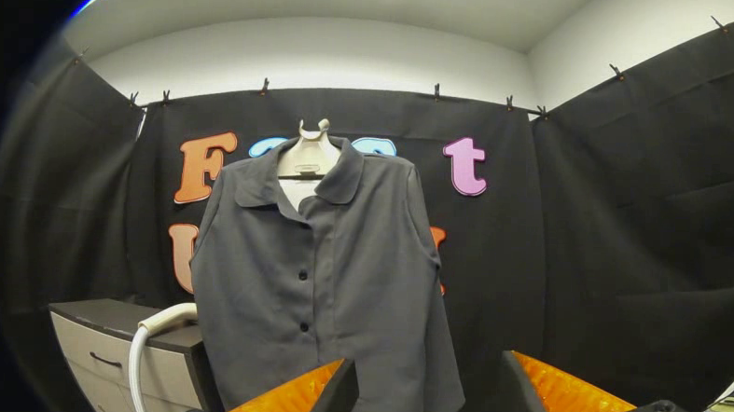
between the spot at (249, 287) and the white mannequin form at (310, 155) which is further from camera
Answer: The white mannequin form at (310, 155) is more distant.
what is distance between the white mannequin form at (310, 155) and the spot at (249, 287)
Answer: Estimated: 30.6 centimeters.
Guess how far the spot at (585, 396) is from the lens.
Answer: It's roughly 7.0 centimeters from the lens.
